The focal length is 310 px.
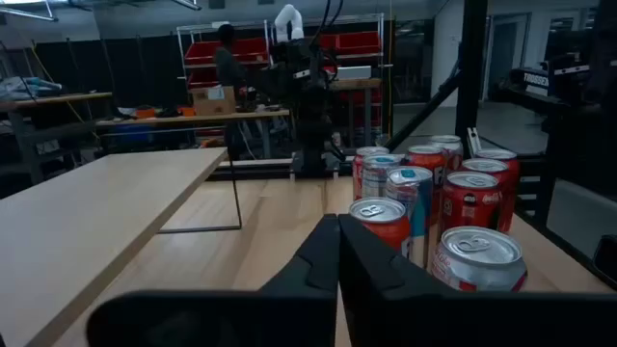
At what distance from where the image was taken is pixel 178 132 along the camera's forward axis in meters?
3.183

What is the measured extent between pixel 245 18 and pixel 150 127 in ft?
8.140

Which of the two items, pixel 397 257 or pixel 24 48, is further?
pixel 24 48

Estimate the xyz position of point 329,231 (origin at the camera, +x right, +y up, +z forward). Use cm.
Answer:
(0.5, -1.6, 8.9)

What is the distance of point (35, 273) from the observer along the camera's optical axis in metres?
0.193

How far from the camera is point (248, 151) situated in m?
3.557

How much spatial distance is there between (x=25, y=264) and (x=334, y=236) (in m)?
0.231

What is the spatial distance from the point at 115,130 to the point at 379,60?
341.8cm

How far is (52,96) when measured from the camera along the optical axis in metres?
3.142

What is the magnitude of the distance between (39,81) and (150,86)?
122.3 centimetres

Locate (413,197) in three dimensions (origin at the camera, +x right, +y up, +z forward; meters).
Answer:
(0.114, -0.023, 0.349)

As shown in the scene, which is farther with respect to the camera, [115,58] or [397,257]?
[115,58]

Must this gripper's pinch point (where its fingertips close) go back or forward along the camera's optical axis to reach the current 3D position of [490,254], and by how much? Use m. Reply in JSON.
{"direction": "forward", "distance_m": 0.113}

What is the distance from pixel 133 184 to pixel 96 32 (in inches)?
207.38

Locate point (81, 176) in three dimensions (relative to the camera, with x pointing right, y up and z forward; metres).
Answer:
(-0.290, -0.001, 0.391)

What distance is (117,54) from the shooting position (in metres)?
4.156

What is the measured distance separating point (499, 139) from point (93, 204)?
427.4 centimetres

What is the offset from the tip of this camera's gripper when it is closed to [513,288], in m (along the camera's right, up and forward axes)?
(0.133, -0.060, 0.108)

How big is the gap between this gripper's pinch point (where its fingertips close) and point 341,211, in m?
0.484

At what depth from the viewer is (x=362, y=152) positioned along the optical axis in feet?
1.677

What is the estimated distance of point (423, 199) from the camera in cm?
36.4

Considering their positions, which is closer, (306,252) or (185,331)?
(185,331)

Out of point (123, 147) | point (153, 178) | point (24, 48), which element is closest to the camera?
point (153, 178)

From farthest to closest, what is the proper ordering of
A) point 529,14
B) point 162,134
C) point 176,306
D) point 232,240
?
1. point 529,14
2. point 162,134
3. point 232,240
4. point 176,306

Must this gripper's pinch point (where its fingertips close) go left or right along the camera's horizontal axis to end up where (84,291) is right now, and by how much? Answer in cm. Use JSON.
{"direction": "left", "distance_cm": 14.0}

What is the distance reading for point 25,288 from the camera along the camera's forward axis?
0.178 m

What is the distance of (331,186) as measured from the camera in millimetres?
716
